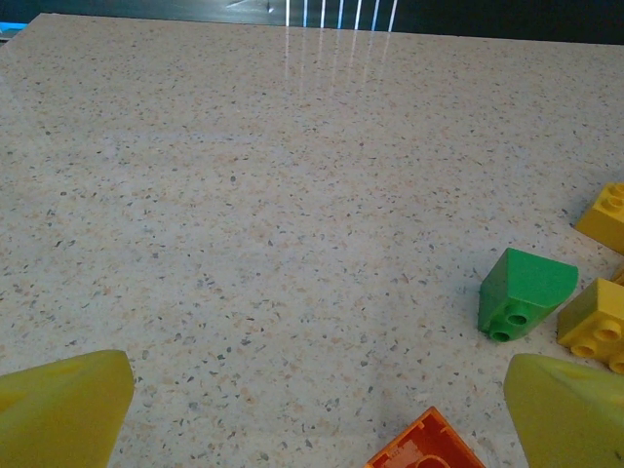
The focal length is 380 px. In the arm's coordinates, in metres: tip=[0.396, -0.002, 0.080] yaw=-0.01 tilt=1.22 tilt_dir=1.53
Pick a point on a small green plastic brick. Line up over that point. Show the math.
Small green plastic brick: at (525, 287)
Where the gripper would land: (302, 445)
Error right in the picture ≈ 0.091 m
Error up in the picture ≈ 0.054 m
Picture right, in the arm's axes = (cos(yaw), sin(yaw)) = (cos(-0.01), sin(-0.01)) = (1.000, -0.010)
Picture up, in the arm's axes = (-sin(yaw), cos(yaw)) = (0.010, 1.000)
Move = error right * picture right + error up * picture up = 0.091 * (1.000, -0.010) + 0.054 * (0.010, 1.000) = (0.092, 0.053) m
Goal = tip + move = (0.396, -0.002) + (0.092, 0.053) = (0.488, 0.051) m
Length of the move = sqrt(0.092^2 + 0.053^2) = 0.106 m
Already lined up (within 0.02 m)? 0.106 >= 0.02, so no
